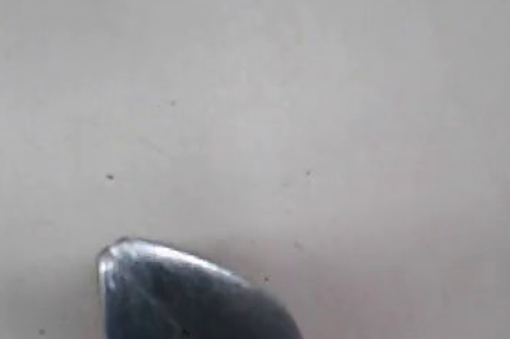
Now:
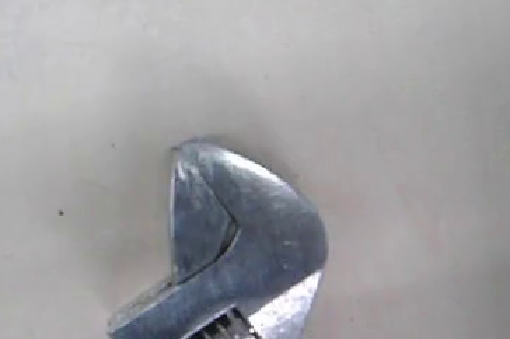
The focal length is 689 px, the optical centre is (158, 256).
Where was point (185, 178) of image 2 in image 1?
moved
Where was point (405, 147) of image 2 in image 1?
[481, 119]
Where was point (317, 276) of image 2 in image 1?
moved
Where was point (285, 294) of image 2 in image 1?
moved
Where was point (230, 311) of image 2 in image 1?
moved
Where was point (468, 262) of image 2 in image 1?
out of view
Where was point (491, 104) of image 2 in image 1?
out of view
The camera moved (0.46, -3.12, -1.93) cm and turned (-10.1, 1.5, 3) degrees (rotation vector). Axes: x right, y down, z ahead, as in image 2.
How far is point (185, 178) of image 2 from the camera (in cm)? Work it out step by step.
Match in image 1: it moved, so can't triangulate
Depth ≈ 13.8 cm
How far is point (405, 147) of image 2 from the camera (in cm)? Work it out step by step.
Match in image 1: (481, 119)
Lens distortion: small
With the camera's turn undone = (481, 119) rotated by (10.1, -1.5, -3) degrees = (465, -28)
Disparity in y = -28 - 147 = -175 px
Pixels from centre = -28 - 256 = -284 px
Depth = (focal length * move down - pixels from centre * move ahead) / disparity = (689 * (-3.12) - (-284) * (-1.93)) / (-175) = (-2149.68 - 548.12) / (-175) = -2697.8 / (-175) = 15.4 cm
